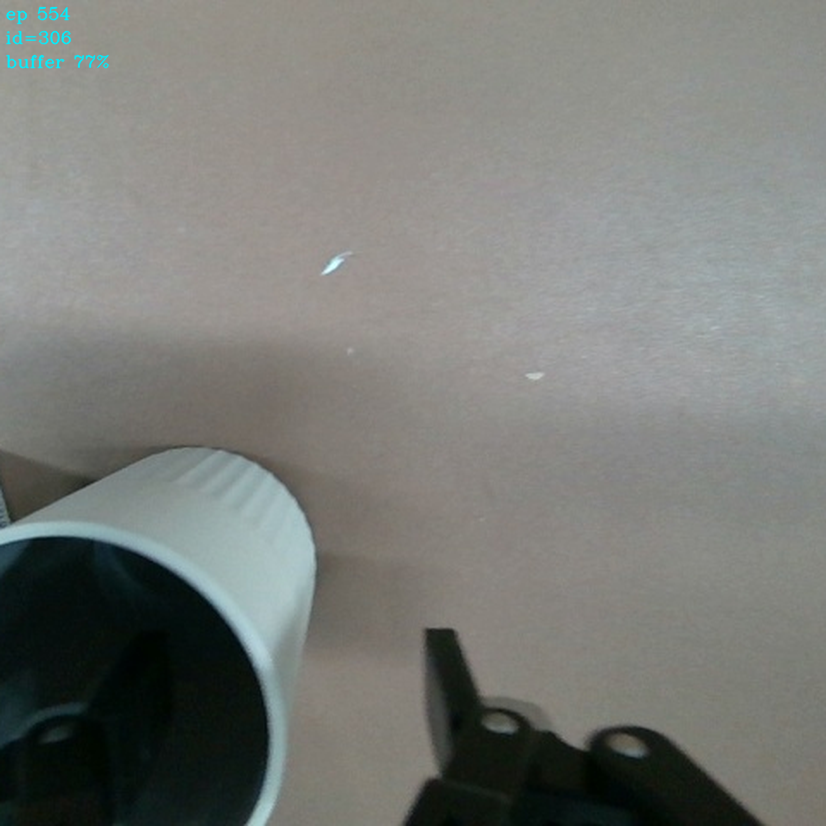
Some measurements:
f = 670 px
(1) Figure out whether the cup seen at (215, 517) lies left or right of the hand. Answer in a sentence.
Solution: With respect to the fingers, the cup seen at (215, 517) is located on the left.
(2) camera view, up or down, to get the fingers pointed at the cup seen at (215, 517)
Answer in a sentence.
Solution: Per the wrist feed, pointing the jaws at the cup seen at (215, 517) needs a move up.
